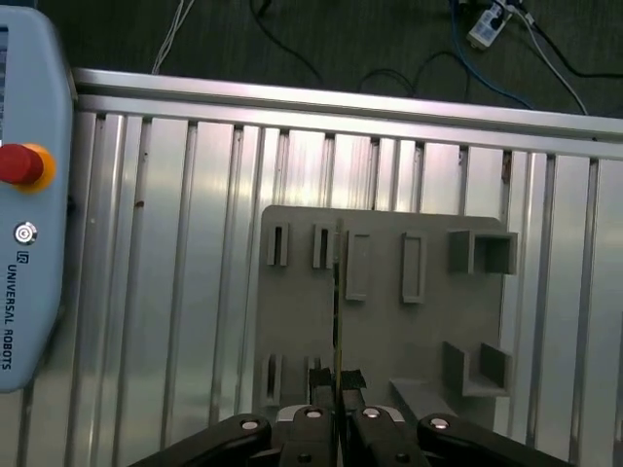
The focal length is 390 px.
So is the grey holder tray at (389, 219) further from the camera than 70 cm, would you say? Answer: No
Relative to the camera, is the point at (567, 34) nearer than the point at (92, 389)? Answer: No
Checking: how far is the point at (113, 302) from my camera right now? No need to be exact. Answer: Around 33 cm
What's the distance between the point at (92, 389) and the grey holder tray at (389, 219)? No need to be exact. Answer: Around 29 cm
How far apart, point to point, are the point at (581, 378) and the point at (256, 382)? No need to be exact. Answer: Around 29 cm
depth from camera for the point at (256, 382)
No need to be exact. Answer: Around 32 cm
